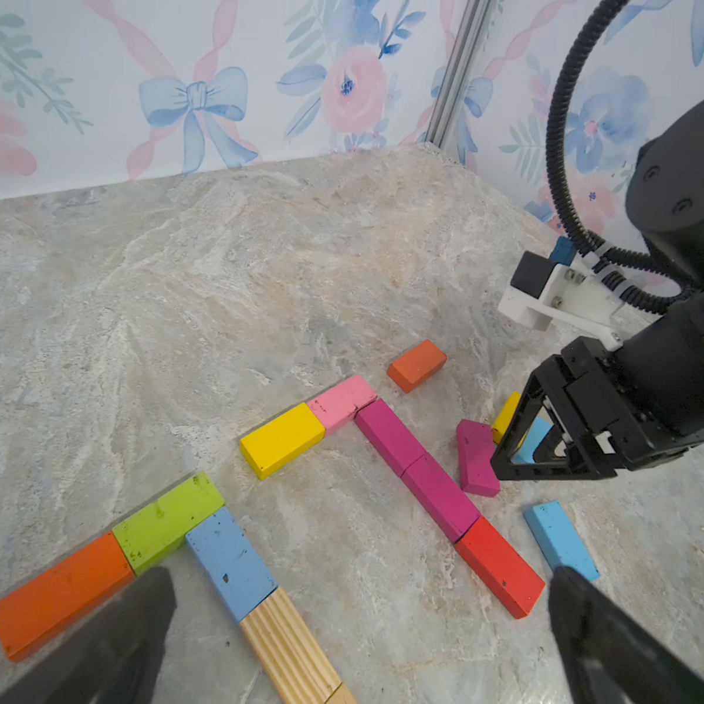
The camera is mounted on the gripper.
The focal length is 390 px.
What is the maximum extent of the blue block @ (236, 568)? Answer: Approx. 6 cm.
